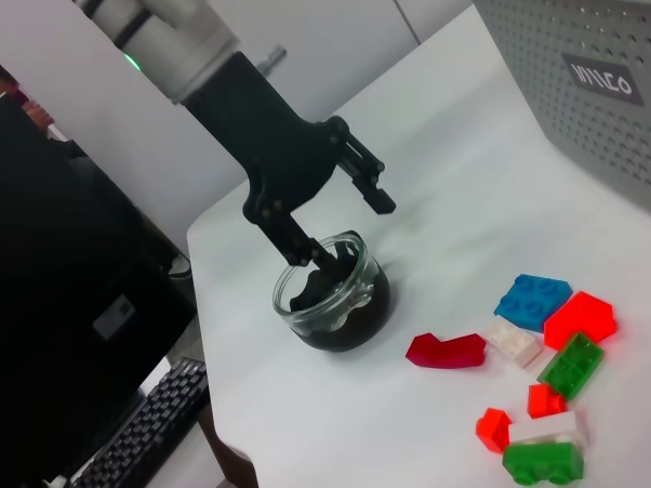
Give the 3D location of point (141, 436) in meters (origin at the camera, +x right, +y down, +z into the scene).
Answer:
(-0.238, 0.249, 0.857)

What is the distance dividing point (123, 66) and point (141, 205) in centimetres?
16.4

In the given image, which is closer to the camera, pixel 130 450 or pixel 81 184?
pixel 81 184

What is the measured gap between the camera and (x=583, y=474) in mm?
292

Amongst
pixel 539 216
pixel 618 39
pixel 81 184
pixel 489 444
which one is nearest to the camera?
pixel 618 39

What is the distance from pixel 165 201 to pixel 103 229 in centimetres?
9.8

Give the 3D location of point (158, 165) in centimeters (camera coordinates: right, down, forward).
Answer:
(-20.1, -9.5, 79.8)

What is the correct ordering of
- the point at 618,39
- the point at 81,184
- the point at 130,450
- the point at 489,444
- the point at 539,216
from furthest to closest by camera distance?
the point at 130,450
the point at 81,184
the point at 539,216
the point at 489,444
the point at 618,39

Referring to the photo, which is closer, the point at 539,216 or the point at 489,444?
the point at 489,444

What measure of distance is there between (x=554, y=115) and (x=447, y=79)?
276mm

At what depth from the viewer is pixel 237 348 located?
540mm

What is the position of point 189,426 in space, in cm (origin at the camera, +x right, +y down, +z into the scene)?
(-17.6, 23.7, 85.8)

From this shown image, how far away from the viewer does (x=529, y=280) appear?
0.38 meters

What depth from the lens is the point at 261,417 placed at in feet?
1.50

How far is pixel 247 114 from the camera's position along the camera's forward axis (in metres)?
0.38

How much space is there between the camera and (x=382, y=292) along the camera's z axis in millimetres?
439

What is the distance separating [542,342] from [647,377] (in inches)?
2.37

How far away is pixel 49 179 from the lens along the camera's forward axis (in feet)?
2.29

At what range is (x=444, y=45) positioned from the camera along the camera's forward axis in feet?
2.44

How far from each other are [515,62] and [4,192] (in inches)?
20.31

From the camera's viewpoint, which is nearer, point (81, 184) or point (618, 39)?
point (618, 39)

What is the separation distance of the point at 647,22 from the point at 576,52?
6.9 cm

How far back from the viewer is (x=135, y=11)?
1.142ft
